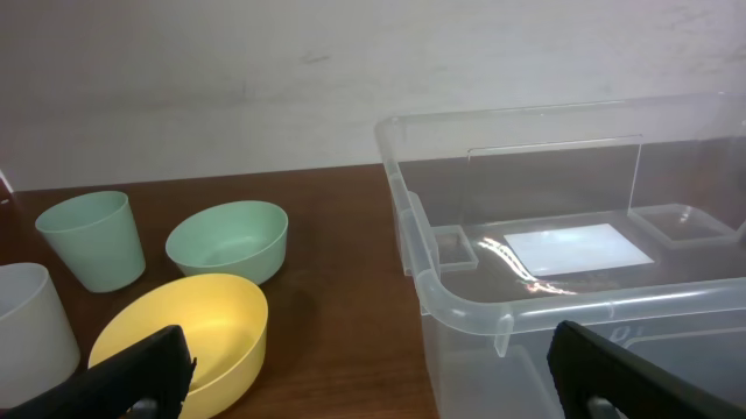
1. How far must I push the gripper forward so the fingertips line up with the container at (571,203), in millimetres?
325
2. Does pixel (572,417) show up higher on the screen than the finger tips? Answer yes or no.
no
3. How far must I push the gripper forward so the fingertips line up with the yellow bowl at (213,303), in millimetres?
179
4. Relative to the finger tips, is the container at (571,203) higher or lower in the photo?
higher
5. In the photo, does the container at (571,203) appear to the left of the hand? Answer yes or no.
no
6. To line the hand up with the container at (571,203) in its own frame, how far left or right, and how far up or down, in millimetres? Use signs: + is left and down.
(-228, 112)
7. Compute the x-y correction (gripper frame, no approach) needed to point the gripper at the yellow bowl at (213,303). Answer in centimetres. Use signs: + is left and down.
(13.4, 13.7)
